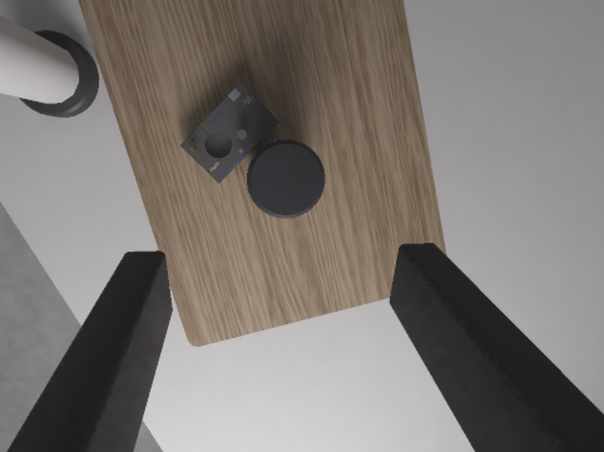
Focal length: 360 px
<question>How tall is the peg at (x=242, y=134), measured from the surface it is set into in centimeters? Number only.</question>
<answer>1.4</answer>
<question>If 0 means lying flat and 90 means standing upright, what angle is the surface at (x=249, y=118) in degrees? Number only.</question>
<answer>0</answer>
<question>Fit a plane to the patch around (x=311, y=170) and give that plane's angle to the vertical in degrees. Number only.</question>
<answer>90</answer>
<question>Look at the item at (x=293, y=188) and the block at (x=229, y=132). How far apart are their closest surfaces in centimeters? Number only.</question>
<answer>0.6</answer>
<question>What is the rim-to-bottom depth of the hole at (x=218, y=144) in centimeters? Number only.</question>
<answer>0.9</answer>
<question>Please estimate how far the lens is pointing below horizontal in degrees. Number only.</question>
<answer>76</answer>
